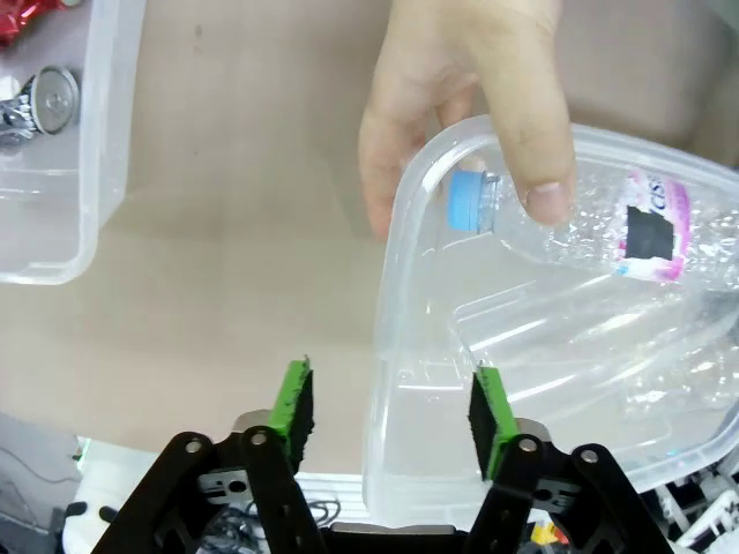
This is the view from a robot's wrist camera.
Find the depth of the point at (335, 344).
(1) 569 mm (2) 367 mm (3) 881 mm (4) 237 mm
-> (2)
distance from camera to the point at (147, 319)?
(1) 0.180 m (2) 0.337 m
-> (2)
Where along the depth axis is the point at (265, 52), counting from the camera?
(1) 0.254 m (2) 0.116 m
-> (1)
